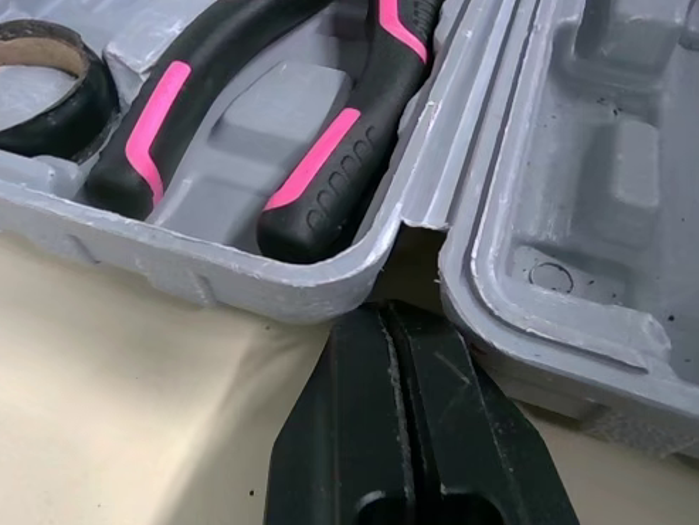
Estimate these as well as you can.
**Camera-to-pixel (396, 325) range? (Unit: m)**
0.084

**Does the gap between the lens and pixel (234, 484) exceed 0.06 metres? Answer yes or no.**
Yes

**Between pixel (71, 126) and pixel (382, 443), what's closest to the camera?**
pixel (382, 443)

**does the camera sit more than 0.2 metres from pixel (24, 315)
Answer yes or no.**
No

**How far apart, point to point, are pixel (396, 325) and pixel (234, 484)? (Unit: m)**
0.035

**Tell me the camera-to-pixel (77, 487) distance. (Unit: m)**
0.085

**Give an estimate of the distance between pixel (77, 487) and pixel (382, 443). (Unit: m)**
0.054

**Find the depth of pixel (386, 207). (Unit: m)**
0.088

